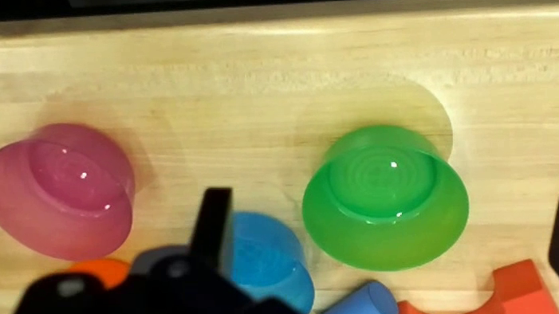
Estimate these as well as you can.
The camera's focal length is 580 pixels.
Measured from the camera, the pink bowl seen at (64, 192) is 500 mm away.
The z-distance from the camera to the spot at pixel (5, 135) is 476 mm.
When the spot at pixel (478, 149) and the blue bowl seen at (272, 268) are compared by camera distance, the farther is the blue bowl seen at (272, 268).
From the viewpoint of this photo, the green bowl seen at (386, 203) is 473 mm away.
